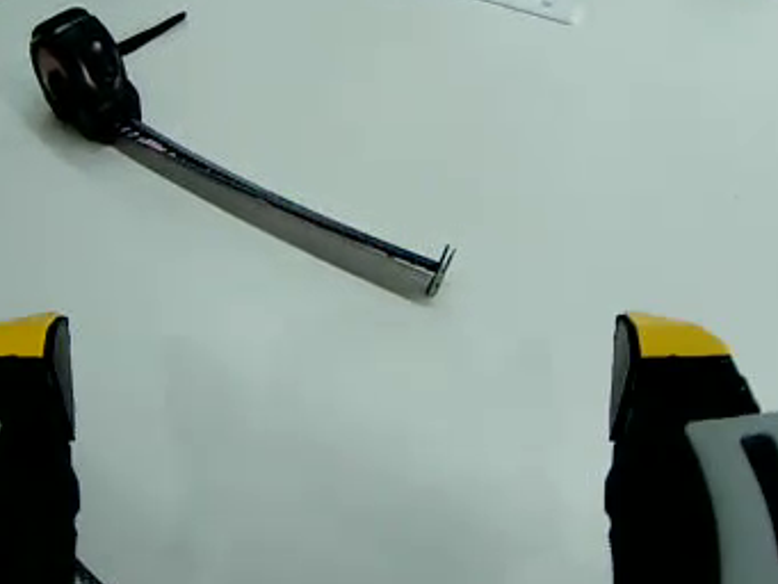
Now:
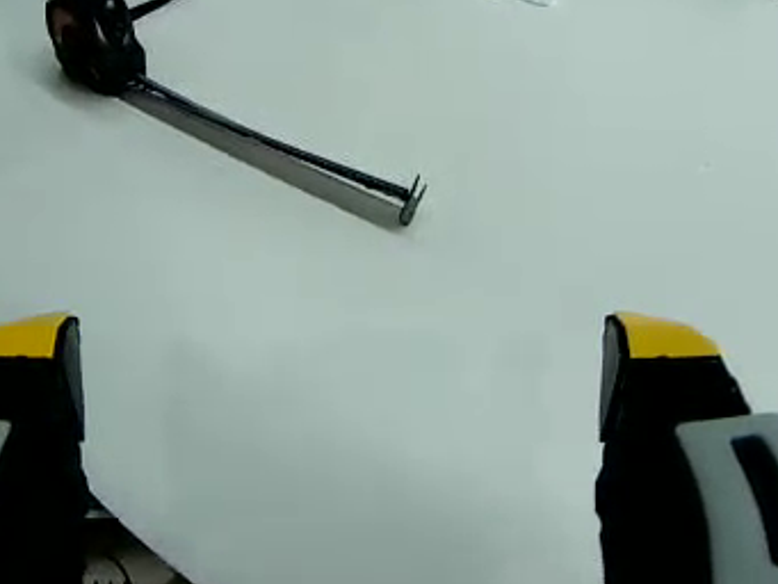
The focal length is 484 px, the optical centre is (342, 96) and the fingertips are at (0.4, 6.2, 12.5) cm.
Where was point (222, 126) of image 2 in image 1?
[220, 180]
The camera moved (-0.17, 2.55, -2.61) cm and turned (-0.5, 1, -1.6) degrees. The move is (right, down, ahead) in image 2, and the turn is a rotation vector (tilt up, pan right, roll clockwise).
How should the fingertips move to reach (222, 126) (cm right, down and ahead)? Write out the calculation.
Same point in image 1: (220, 180)
Lens distortion: small
With the camera's turn undone = (220, 180) rotated by (0.5, -1, 1.6) degrees = (209, 172)
Shift in y = 172 - 126 = 46 px
Pixels from centre = 172 - 96 = 76 px
Depth = (focal length · move down - pixels from centre · move ahead) / shift = (484 · 2.55 - 76 · (-2.61)) / 46 = (1234.2 - (-198.36)) / 46 = 1432.56 / 46 = 31.1 cm
Right of the camera ≈ -7.9 cm
Down from the camera ≈ 2.0 cm
Offset = (right, down, depth) - fingertips = (-7.9, 2.0, 31.1) - (0.4, 6.2, 12.5) = (-8.3, -4.2, 18.6) cm
Is that point where the fingertips would close? no
